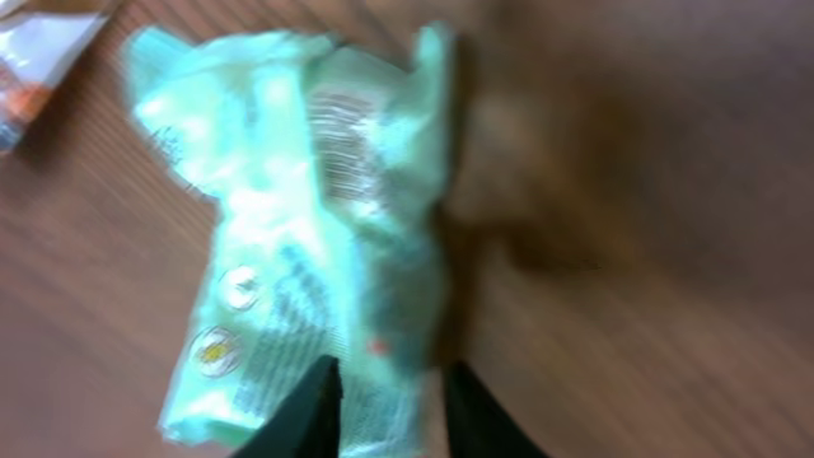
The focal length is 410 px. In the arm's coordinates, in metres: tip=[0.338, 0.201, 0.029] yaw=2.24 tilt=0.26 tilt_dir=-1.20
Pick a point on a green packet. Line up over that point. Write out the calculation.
Green packet: pixel (295, 127)
Where the gripper would land: (431, 303)
Error right in the picture ≈ -0.028 m
Error up in the picture ≈ 0.054 m
Picture right, in the arm's axes = (cos(yaw), sin(yaw)) = (cos(2.24), sin(2.24)) = (-0.620, 0.784)
Picture up, in the arm's axes = (-sin(yaw), cos(yaw)) = (-0.784, -0.620)
Move = error right × picture right + error up × picture up = -0.028 × (-0.620, 0.784) + 0.054 × (-0.784, -0.620) = (-0.025, -0.055) m
Goal = tip + move = (0.338, 0.201) + (-0.025, -0.055) = (0.313, 0.146) m
Length of the move = √((-0.025)² + (-0.055)²) = 0.060 m
Lined up before the move (within 0.02 m)? 0.060 ≥ 0.02, so no
